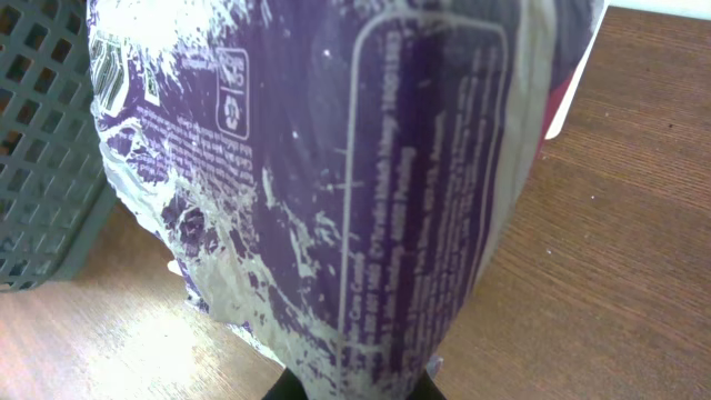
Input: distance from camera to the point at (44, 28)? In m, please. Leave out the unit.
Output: 0.350
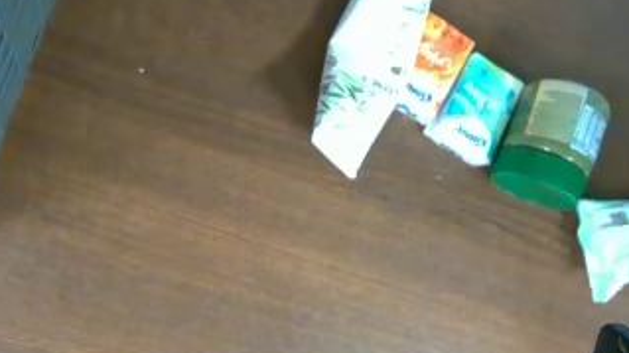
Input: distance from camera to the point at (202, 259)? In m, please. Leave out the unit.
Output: 0.463
